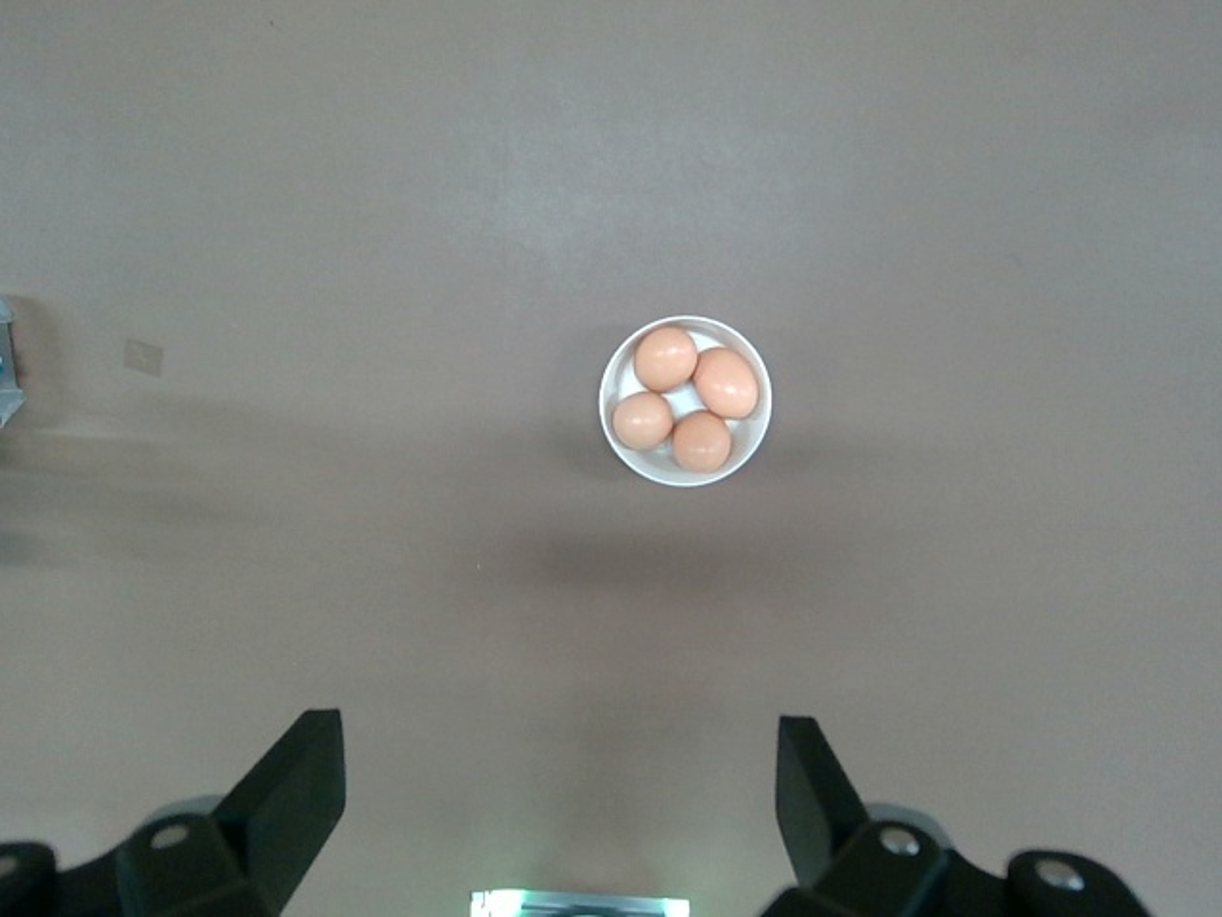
Q: Width across the bowl, please.
A: 12.3 cm
Q: Tell me how wide the orange-brown egg at 701,444 is.
A: 4.0 cm
Q: Could you tell me how far apart the orange-brown egg at 701,444 and the bowl at 711,333 really are?
A: 8.5 cm
Q: Find the distance between the orange-brown egg at 701,444 and the camera.
A: 52.1 cm
Q: Where along the depth axis is the bowl, counting from the camera?
A: 54.2 cm
